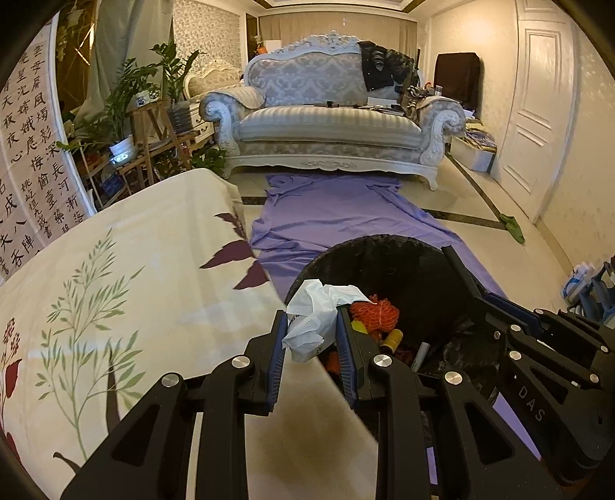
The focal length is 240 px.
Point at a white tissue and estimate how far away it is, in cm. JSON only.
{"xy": [314, 302], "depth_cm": 10.6}
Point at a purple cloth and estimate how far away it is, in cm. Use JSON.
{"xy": [310, 214], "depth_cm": 130.0}
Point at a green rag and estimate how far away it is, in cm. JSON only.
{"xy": [511, 223], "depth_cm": 126.7}
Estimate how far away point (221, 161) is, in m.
1.35
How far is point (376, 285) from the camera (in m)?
0.36
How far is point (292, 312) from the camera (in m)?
0.11
